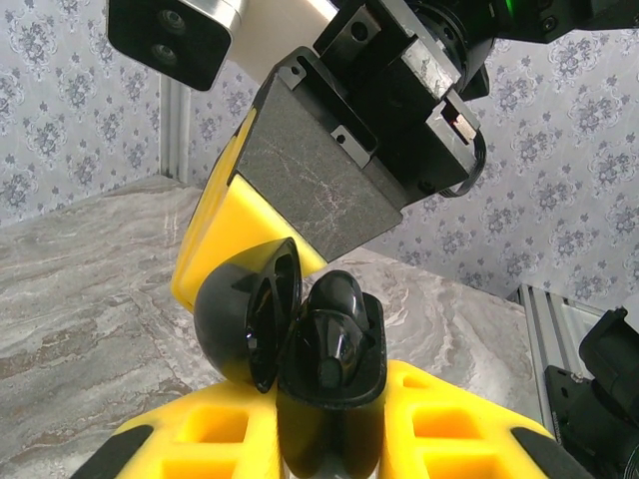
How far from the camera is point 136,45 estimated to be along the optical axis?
0.453 feet

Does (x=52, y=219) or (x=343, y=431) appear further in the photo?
(x=52, y=219)

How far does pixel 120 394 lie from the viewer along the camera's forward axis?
0.352 meters

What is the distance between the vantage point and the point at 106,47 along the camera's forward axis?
1.996ft

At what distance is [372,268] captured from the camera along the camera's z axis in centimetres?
63.5

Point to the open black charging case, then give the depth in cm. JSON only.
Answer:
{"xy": [240, 324], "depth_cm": 6.8}

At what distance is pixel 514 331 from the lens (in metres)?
0.563

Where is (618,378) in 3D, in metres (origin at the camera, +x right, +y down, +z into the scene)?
(0.246, 0.113, 0.316)

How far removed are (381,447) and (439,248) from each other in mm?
698

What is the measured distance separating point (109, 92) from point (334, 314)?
2.346 ft

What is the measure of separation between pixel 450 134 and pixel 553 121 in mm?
591

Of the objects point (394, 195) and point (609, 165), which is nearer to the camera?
point (394, 195)

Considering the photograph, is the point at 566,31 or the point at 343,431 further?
the point at 566,31

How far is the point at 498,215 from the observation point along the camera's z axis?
673 mm

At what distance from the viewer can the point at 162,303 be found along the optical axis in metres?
0.466

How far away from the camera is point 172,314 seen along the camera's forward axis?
45.4 cm

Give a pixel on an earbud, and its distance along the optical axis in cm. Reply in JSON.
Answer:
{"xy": [339, 314], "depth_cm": 7.5}

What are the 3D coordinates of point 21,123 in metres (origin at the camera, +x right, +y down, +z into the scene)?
(-0.399, -0.157, 0.523)

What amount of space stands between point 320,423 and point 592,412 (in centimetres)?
41.1
